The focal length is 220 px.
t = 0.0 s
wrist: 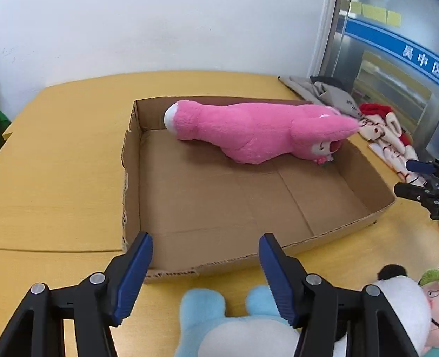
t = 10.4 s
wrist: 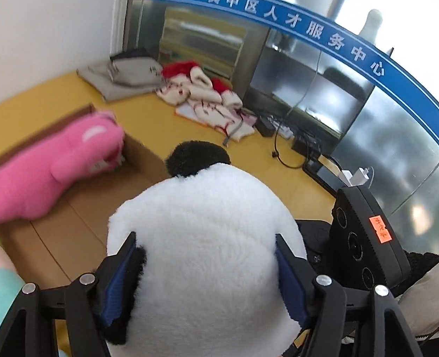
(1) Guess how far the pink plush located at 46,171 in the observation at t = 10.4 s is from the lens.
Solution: That's 10.4 inches.
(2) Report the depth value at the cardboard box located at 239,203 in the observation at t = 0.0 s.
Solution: The camera is 14.2 inches from the cardboard box located at 239,203 in the observation at t = 0.0 s.
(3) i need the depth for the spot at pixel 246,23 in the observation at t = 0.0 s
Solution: Close to 28.0 inches.
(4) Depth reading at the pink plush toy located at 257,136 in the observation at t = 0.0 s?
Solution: About 14.2 inches.
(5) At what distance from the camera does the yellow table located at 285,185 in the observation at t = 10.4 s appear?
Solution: 21.8 inches from the camera.
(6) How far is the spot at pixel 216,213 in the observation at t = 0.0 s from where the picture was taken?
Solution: Somewhere near 13.4 inches.
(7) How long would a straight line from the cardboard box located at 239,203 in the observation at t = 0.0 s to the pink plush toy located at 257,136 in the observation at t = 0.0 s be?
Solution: They're about 4.6 inches apart.
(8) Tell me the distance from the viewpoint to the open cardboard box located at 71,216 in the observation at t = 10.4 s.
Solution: Around 13.0 inches.
